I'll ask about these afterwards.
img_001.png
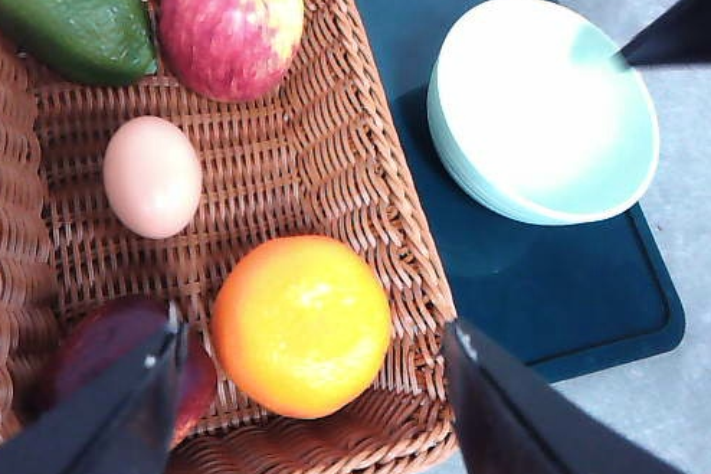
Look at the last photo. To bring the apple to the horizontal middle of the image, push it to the right.
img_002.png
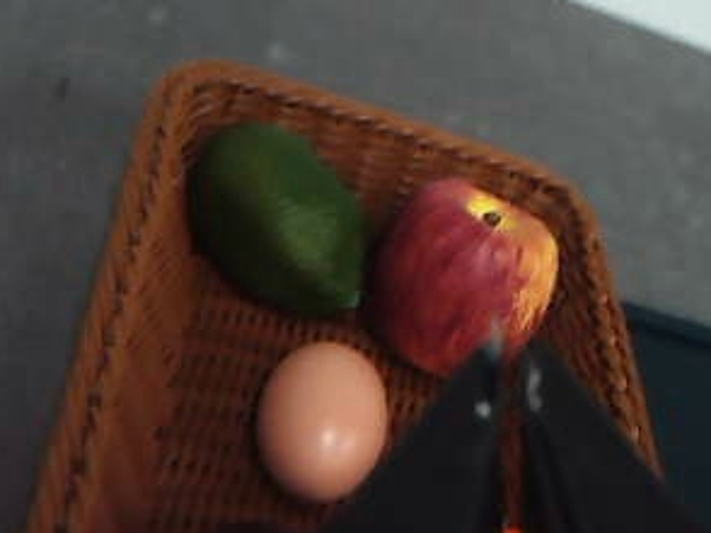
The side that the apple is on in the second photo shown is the right.
